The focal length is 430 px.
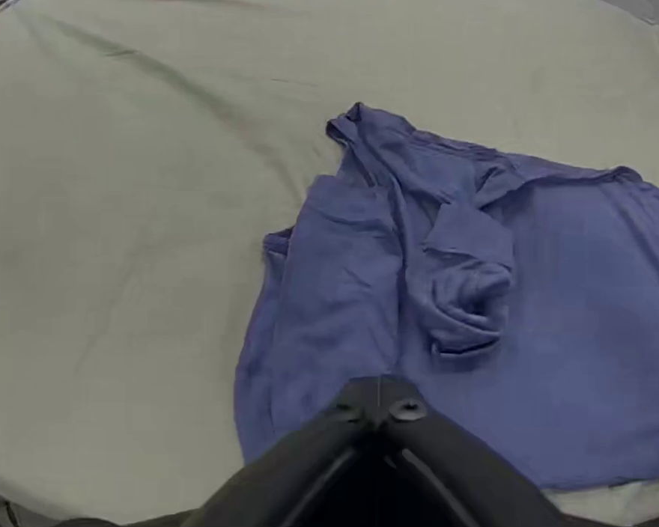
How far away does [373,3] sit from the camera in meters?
0.709

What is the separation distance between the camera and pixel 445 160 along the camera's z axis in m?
0.469

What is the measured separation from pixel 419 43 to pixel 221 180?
0.443 meters

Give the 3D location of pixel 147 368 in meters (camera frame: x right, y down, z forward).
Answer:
(-0.141, 0.085, 0.312)

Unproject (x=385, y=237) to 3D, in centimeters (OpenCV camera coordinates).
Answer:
(5.2, -2.4, 39.5)

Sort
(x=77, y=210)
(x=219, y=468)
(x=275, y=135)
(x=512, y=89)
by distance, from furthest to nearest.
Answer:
(x=512, y=89) → (x=275, y=135) → (x=77, y=210) → (x=219, y=468)

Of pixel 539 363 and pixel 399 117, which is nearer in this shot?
pixel 539 363

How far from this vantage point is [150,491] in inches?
10.37

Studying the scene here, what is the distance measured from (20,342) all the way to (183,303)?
0.492 feet

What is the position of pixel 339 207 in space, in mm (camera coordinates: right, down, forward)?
(9, -53, 406)

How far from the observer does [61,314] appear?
1.053 feet

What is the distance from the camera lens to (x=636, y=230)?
449 mm

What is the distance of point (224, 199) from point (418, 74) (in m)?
0.364

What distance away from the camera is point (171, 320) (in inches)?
13.20

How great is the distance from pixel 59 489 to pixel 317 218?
0.319 m

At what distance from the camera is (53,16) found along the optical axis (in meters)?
0.565

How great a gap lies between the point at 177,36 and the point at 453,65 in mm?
441

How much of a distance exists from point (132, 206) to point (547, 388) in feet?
1.355

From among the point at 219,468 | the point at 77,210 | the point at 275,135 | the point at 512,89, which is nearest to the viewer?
the point at 219,468

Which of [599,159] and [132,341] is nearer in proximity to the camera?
[132,341]

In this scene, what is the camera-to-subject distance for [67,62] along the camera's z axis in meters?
0.497

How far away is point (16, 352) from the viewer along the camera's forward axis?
0.295 metres

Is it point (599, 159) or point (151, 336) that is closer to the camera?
point (151, 336)
